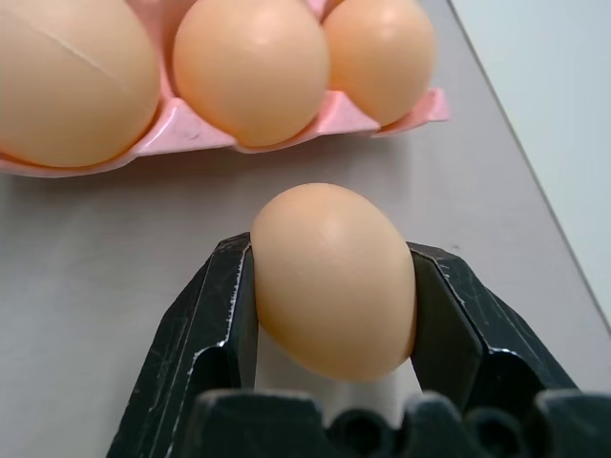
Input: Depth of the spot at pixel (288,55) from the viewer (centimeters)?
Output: 8.8 cm, roughly.
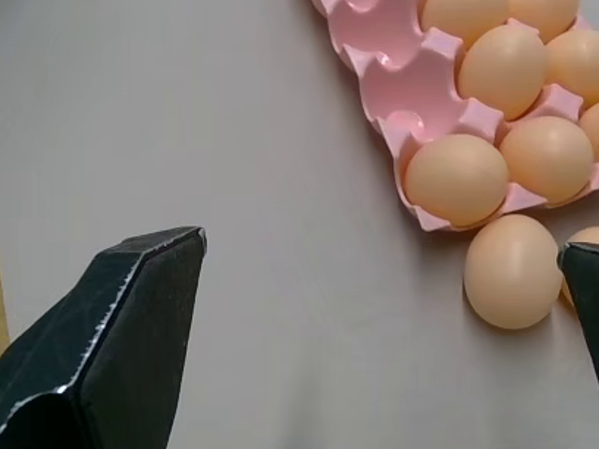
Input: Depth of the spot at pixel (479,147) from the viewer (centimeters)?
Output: 23.1 cm, roughly.
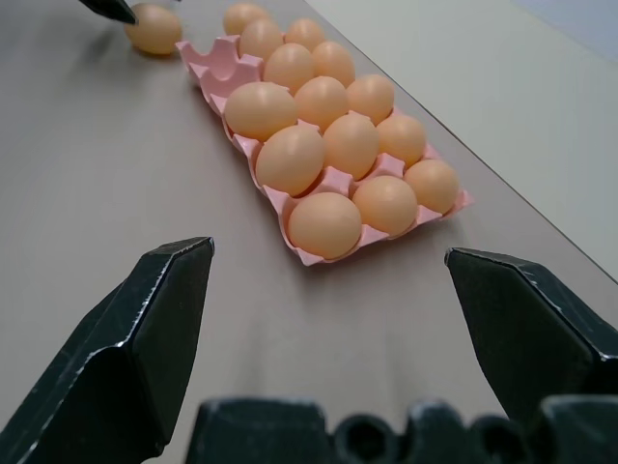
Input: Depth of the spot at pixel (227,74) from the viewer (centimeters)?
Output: 33.1 cm, roughly.
